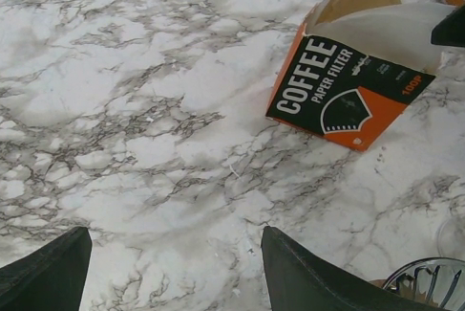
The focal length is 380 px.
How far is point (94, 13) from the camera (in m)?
0.507
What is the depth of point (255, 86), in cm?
49.0
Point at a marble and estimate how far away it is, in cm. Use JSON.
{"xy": [68, 90], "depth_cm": 45.8}
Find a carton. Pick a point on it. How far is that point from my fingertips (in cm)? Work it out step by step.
Where the fingertips would meet: pixel (176, 236), depth ≈ 14.9 cm
Carton: pixel (363, 58), depth ≈ 35.9 cm
Ahead = object depth − fingertip depth = 35.9 − 14.9 = 21.0 cm
Right of the fingertips ≈ 17.1 cm
Down from the fingertips ≈ -14.3 cm
Total distance = √(ahead² + right² + down²) = √(21.0² + 17.1² + (-14.3)²) = 30.6 cm
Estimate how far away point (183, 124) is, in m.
0.457
